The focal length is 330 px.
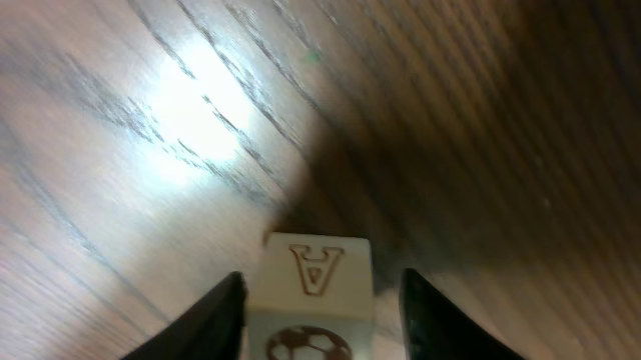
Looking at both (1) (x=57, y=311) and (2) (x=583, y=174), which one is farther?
(1) (x=57, y=311)

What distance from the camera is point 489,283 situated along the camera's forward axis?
0.334 ft

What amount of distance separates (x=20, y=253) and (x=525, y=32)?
168mm

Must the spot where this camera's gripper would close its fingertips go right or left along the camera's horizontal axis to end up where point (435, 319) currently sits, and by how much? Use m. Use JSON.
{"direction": "right", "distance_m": 0.025}

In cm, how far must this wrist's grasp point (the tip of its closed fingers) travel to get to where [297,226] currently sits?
2.1

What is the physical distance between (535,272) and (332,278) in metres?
0.065

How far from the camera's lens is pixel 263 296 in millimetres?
76

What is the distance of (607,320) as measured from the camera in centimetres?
10.4

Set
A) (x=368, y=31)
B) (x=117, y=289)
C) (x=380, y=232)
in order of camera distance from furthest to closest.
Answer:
(x=117, y=289) > (x=380, y=232) > (x=368, y=31)

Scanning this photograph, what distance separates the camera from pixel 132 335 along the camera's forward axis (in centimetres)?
12.9

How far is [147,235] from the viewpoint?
10.5cm

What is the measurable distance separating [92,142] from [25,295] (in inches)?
3.16

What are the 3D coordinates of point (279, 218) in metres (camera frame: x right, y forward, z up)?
(-0.011, 0.098, -0.012)

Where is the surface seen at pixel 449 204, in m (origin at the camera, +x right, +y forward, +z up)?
(0.037, 0.091, -0.007)

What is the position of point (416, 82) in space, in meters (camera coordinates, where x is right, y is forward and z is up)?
(0.023, 0.077, 0.023)

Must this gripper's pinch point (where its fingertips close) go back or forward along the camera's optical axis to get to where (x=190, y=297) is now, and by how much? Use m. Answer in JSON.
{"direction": "forward", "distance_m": 0.021}

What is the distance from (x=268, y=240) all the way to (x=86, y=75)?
0.065 metres

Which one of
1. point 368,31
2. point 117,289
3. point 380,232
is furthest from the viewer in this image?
point 117,289

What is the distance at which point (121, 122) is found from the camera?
8.8cm

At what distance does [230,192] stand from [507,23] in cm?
8.0

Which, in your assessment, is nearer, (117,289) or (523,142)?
(523,142)

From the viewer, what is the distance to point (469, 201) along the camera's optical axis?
0.294 feet

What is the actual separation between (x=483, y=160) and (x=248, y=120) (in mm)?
62

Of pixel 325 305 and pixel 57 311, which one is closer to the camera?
pixel 325 305

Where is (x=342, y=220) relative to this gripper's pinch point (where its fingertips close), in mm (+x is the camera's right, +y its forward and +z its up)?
(7, 1, 22)

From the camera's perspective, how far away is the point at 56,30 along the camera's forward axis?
0.259ft

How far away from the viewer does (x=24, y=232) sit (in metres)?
0.109
